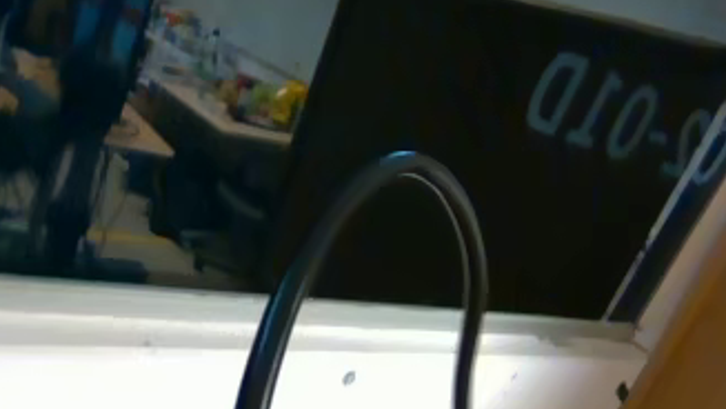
depth of the spot at pixel <611, 347> ... 41.0 in
the spot at pixel <147, 281> z distance from camera ... 23.6 in
farther from camera (the spot at pixel <218, 136> vs the spot at pixel <21, 61>) ... The spot at pixel <218, 136>
estimated depth of the spot at pixel <525, 352> ... 35.7 in
